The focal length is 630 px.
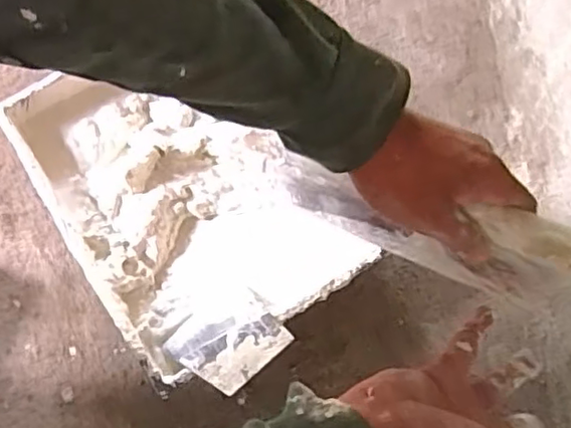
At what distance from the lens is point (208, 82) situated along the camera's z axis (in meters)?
0.337

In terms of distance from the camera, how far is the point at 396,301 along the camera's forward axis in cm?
66.9

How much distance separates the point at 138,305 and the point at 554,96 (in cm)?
45.9

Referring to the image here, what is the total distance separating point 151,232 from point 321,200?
7.38 inches

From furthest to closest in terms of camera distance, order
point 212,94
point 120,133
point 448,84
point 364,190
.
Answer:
1. point 448,84
2. point 120,133
3. point 364,190
4. point 212,94

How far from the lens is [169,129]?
0.656m

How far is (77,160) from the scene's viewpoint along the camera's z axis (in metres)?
0.626

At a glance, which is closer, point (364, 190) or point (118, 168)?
point (364, 190)

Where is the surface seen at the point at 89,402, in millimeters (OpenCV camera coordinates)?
(-191, 184, 594)

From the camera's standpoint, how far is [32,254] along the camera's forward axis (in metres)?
0.629

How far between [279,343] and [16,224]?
1.019 feet

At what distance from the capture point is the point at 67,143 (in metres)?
0.627

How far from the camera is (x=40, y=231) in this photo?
64.2 cm

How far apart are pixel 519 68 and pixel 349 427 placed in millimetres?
505

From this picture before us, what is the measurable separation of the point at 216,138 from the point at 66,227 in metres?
0.185

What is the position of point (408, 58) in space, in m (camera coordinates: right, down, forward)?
(0.139, -0.181, 0.760)

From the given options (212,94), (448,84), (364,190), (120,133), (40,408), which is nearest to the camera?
(212,94)

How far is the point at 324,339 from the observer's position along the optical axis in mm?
648

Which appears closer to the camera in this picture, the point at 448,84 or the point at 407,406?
the point at 407,406

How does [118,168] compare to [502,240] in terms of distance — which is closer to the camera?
[502,240]

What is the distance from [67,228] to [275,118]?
0.300 meters

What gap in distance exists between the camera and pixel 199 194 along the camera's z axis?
0.641 metres

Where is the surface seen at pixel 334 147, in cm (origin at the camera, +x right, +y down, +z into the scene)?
(2.7, -3.9, 37.7)
